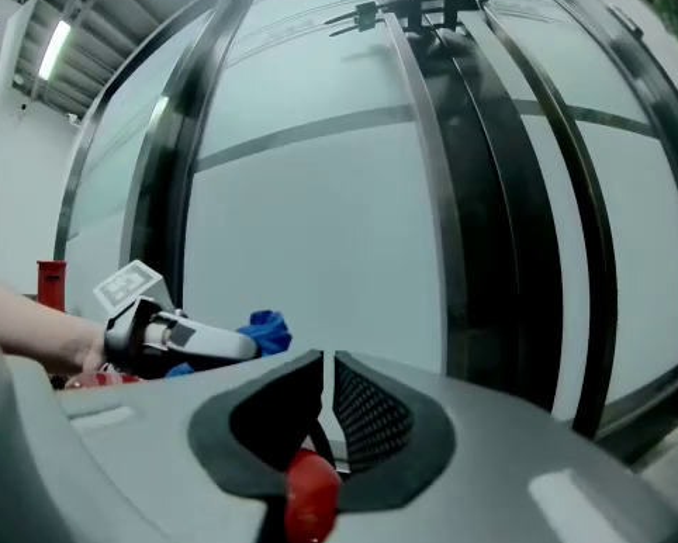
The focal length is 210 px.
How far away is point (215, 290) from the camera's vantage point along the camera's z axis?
435mm

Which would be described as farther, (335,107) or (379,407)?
(335,107)

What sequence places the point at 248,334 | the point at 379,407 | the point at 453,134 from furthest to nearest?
the point at 453,134 → the point at 248,334 → the point at 379,407

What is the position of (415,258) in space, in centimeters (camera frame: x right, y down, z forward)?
(12.4, -2.0, 33.4)

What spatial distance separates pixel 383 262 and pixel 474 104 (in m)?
0.373

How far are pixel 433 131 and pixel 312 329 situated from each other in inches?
14.63

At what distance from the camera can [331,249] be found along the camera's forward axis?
0.372 m

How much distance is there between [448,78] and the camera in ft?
1.055

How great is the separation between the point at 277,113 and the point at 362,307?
0.488 meters

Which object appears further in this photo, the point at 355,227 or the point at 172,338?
the point at 355,227

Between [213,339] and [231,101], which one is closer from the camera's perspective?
[213,339]

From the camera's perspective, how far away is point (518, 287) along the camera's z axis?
291mm

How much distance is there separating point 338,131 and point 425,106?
189mm

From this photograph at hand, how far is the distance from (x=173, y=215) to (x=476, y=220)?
0.704 metres

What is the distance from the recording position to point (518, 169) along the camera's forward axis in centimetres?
28.8

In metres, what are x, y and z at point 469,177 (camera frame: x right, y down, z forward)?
(0.228, -0.158, 0.316)

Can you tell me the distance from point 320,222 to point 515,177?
36.6 centimetres

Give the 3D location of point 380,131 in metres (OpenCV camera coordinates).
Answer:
(0.083, -0.271, 0.359)

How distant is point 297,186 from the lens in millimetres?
396

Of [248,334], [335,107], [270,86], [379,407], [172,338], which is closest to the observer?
[379,407]

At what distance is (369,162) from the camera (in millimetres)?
361

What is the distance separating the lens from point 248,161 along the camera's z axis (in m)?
0.434

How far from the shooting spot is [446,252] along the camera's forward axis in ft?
0.804
